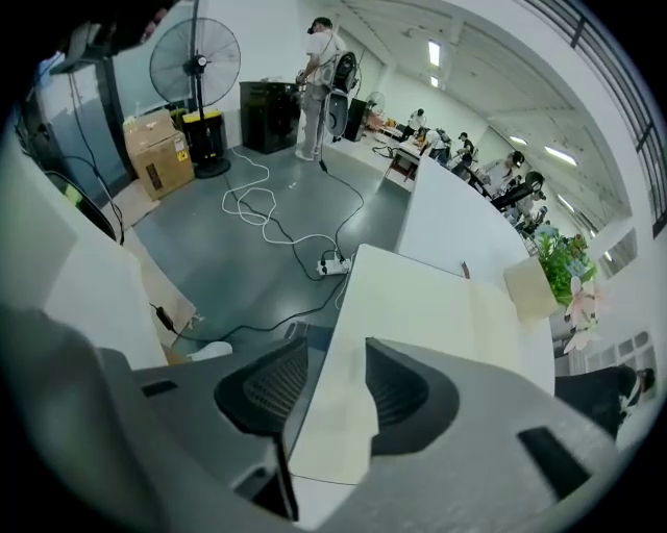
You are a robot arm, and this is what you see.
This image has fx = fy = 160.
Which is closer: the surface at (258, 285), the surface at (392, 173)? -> surface at (258, 285)
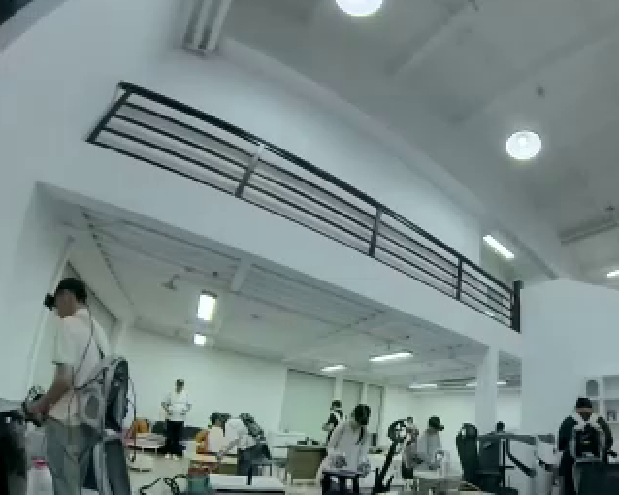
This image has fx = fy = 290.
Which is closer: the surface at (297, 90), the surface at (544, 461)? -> surface at (544, 461)
